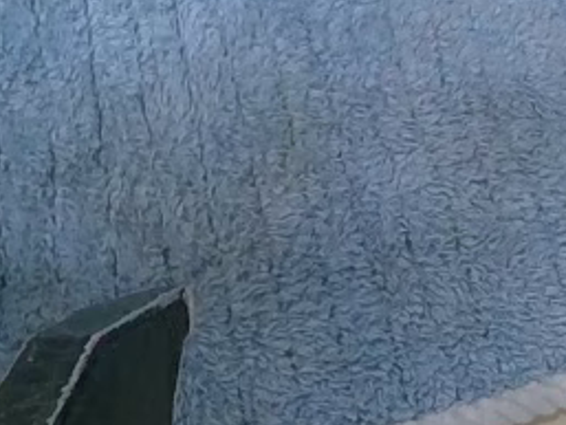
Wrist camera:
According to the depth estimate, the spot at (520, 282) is 8.2 inches from the camera.
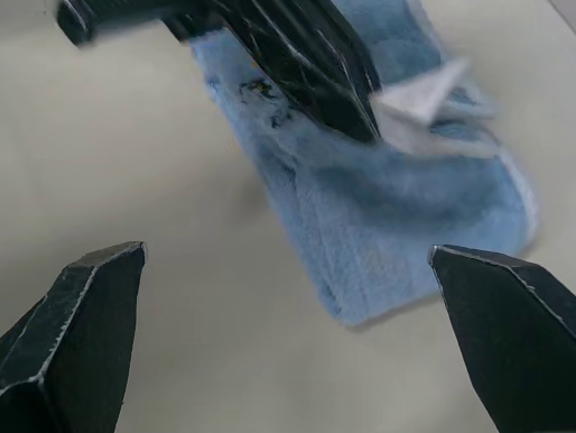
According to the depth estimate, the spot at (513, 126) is 10.2 inches from the camera.
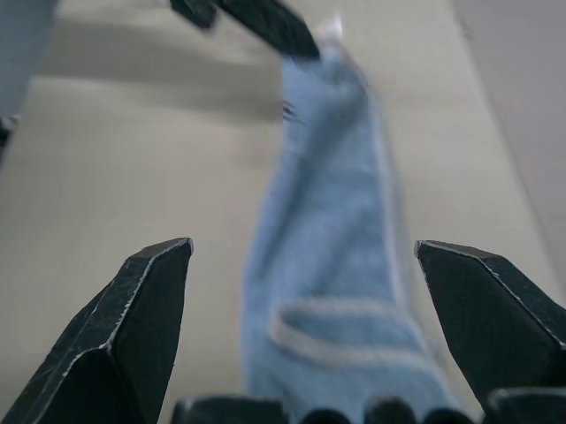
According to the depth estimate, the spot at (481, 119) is 11.9 inches from the camera.
